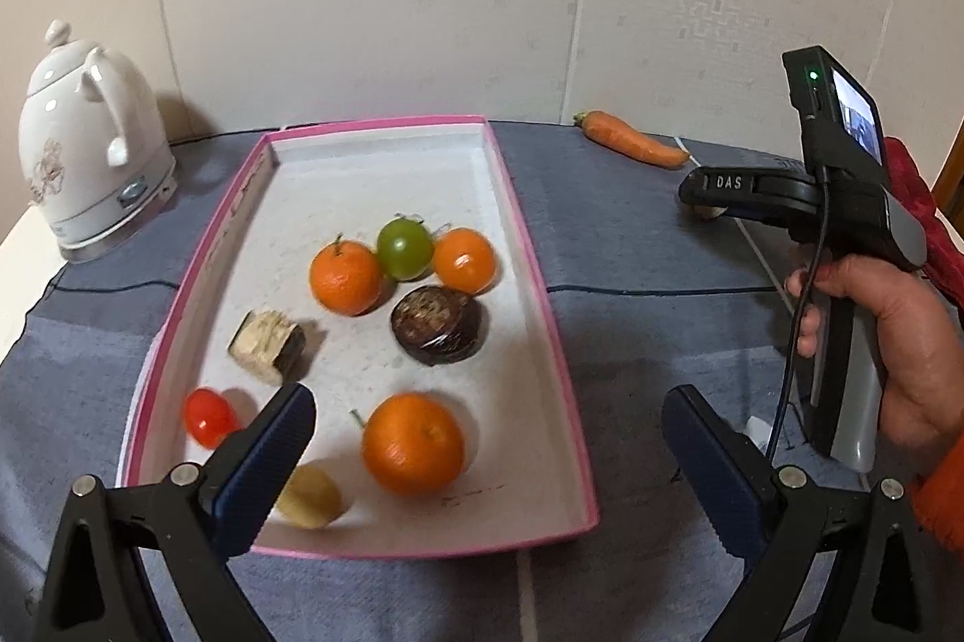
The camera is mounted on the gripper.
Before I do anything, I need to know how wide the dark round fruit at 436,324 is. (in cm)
About 4.3cm.
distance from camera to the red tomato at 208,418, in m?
The depth is 0.140m.
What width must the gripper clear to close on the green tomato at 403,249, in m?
Close to 0.031m.
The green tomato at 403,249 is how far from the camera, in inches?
The green tomato at 403,249 sits about 8.5in away.
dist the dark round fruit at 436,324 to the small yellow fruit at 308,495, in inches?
Best guess: 3.7in.
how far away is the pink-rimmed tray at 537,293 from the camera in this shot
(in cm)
Approximately 19.7cm.
